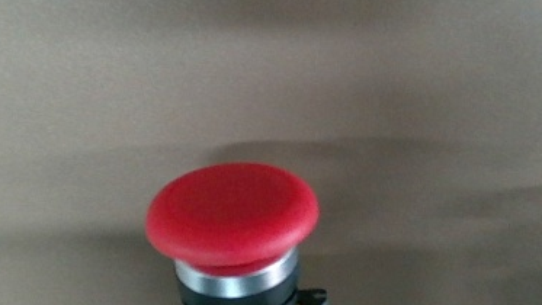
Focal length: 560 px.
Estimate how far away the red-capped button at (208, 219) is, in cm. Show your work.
Real span ~ 3.8 cm
Edge pixels: (147, 219), (317, 219)
Apparent span = 317 - 147 = 170 px
Depth = focal length * real span / apparent span = 560 * 3.8 / 170 = 12.5 cm
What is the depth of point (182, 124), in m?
0.161
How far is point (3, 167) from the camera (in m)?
0.170
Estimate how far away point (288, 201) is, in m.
0.131
